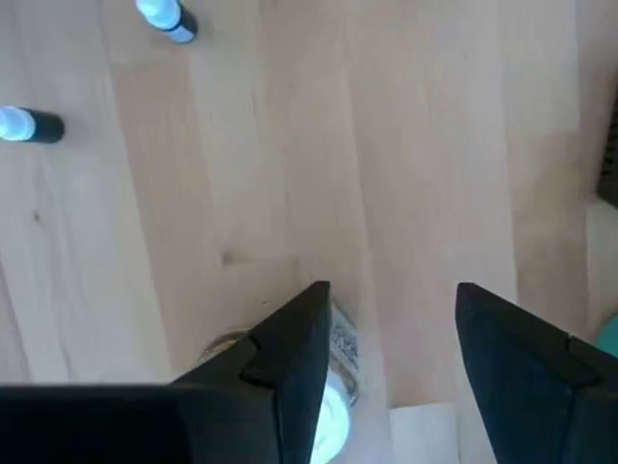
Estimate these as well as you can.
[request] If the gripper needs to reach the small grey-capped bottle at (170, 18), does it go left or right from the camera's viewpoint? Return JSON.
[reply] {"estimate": "left"}
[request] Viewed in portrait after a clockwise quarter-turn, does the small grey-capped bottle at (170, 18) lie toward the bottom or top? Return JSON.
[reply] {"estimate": "top"}
